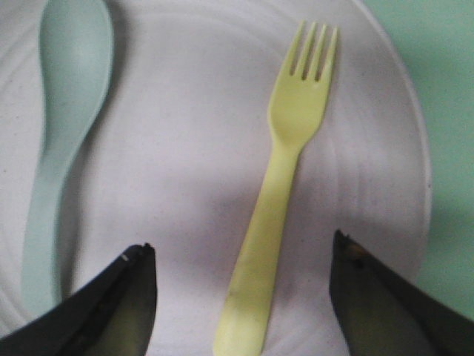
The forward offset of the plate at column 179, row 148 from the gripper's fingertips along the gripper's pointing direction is 7.2 cm.
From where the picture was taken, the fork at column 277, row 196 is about 16.9 cm away.
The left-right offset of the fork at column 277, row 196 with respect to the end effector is 1.7 cm to the right.
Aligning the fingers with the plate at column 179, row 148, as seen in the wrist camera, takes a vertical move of 1.8 cm up.
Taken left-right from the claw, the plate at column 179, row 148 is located 3.1 cm to the left.
